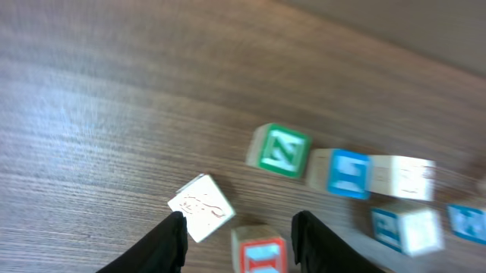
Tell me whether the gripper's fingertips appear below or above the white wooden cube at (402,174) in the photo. below
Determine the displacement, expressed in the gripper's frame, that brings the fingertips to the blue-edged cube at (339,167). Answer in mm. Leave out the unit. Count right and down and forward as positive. [67, 21, 72]
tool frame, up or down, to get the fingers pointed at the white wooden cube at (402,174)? down
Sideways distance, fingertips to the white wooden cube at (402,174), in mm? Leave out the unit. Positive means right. 117
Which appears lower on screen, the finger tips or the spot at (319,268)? the spot at (319,268)
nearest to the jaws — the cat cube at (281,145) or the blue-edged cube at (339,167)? cat cube
